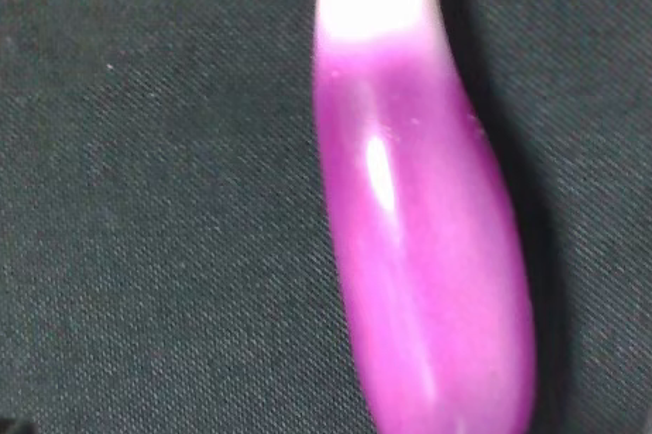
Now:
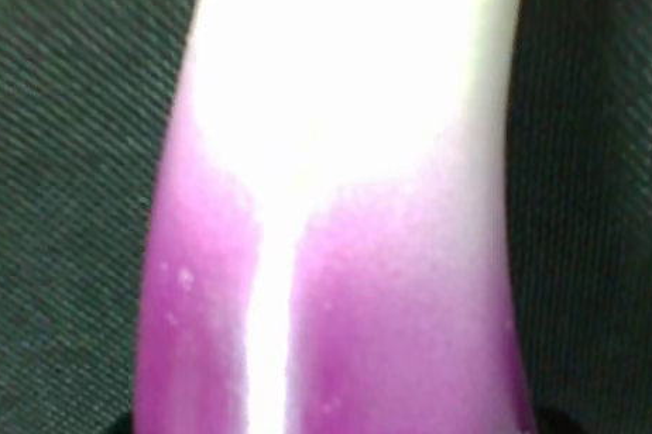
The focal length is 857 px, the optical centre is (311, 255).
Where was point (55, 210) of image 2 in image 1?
[220, 114]
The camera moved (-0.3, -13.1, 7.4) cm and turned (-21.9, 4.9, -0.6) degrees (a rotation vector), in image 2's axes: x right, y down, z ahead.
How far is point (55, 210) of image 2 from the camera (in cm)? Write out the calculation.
Same point in image 1: (220, 114)
Lens distortion: small
Corrected for the turn = (220, 114) rotated by (21.9, -4.9, 0.6) degrees = (128, -272)
Parallax in y = -272 − 210 = -482 px
Pixels from centre = -272 − 255 = -527 px
Depth = (focal length × move down − pixels from centre × move ahead) ÷ parallax = (857 × (-13.1) − (-527) × 7.4) ÷ (-482) = (-11226.7 − (-3899.8)) ÷ (-482) = -7326.9 ÷ (-482) = 15.2 cm
